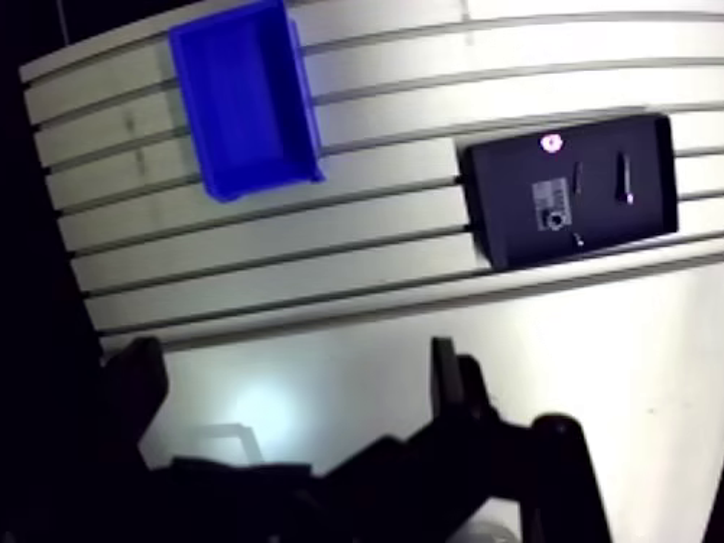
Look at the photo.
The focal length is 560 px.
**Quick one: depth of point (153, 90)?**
20.2 inches

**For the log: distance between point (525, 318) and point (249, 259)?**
11.7 inches

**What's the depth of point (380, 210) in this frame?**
21.5 inches

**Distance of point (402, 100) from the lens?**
20.0 inches

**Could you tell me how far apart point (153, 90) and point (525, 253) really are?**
16.3 inches

